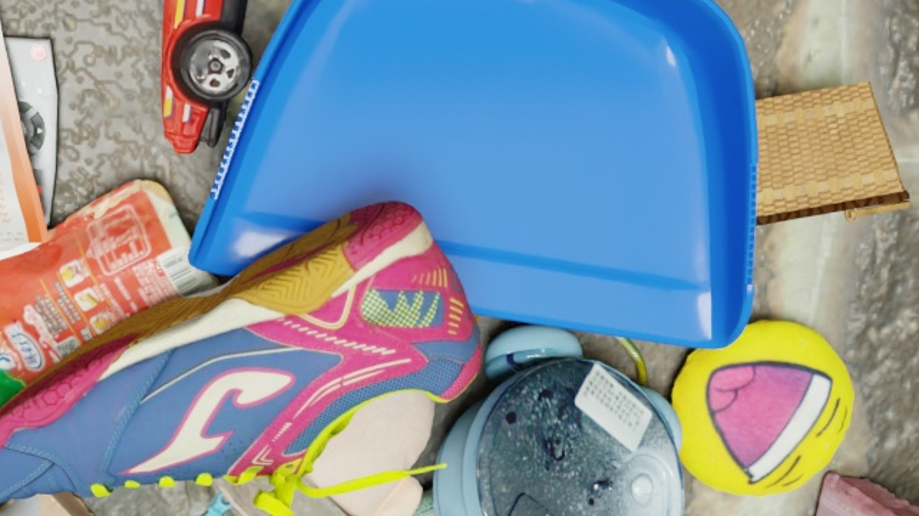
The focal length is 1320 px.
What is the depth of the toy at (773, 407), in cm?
67.0
